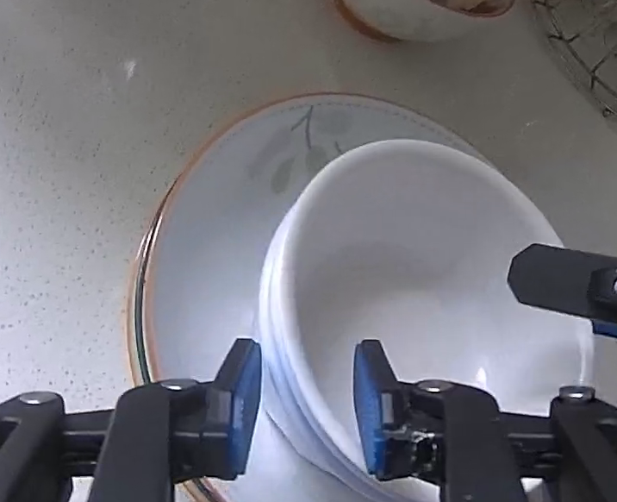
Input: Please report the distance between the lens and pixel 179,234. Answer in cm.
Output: Approx. 21.9cm
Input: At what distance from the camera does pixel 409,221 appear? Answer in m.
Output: Approx. 0.226m
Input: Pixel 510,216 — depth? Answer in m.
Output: Approx. 0.223m
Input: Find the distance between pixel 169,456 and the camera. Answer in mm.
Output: Approx. 82mm
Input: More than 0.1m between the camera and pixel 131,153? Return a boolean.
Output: True
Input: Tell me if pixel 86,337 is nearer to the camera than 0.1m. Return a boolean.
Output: False
